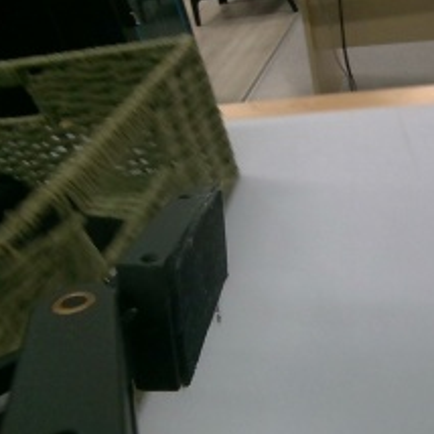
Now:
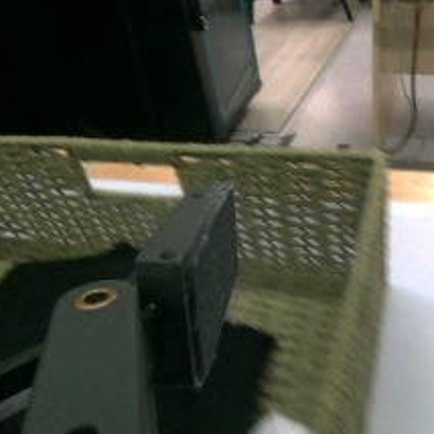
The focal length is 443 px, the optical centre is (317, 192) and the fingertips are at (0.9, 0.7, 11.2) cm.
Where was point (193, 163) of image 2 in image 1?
[39, 76]
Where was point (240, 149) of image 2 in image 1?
[74, 54]
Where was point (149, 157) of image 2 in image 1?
out of view
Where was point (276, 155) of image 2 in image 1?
[106, 55]
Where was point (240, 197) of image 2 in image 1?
[90, 107]
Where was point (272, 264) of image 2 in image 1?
[141, 174]
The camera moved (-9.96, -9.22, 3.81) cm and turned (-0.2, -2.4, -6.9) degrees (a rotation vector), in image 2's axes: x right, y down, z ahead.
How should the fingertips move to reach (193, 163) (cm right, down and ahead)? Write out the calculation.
Match in image 1: (39, 76)
Lens distortion: small
Corrected for the turn = (39, 76) rotated by (0.2, 2.4, 6.9) degrees = (79, 46)
Shift in y = 46 − 163 = -117 px
Pixels from centre = 46 − 192 = -146 px
Depth = (focal length × move down − pixels from centre × move ahead) / shift = (443 × (-9.22) − (-146) × 3.81) / (-117) = (-4084.46 − (-556.26)) / (-117) = -3528.2 / (-117) = 30.2 cm
Right of the camera = (x − centre x) × depth / focal length = (193 − 317) × 30.2 / 443 = -8.5 cm
Down from the camera = (y − centre y) × depth / focal length = (163 − 192) × 30.2 / 443 = -2.0 cm
From the fingertips = (right, down, depth) − fingertips = (-8.5, -2.0, 30.2) − (0.9, 0.7, 11.2) = (-9.4, -2.7, 19.0) cm
Between the fingers? no
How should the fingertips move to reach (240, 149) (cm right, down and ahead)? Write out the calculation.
Match in image 1: (74, 54)
Lens distortion: small
Corrected for the turn = (74, 54) rotated by (0.2, 2.4, 6.9) degrees = (115, 29)
Shift in x = 115 − 240 = -125 px
Pixels from centre = 115 − 317 = -202 px
Depth = (focal length × move right − pixels from centre × move ahead) / shift = (443 × (-9.96) − (-202) × 3.81) / (-125) = (-4412.28 − (-769.62)) / (-125) = -3642.66 / (-125) = 29.1 cm
Right of the camera = (x − centre x) × depth / focal length = (240 − 317) × 29.1 / 443 = -5.1 cm
Down from the camera = (y − centre y) × depth / focal length = (149 − 192) × 29.1 / 443 = -2.8 cm
From the fingertips = (right, down, depth) − fingertips = (-5.1, -2.8, 29.1) − (0.9, 0.7, 11.2) = (-6.0, -3.5, 17.9) cm
Between the fingers? no
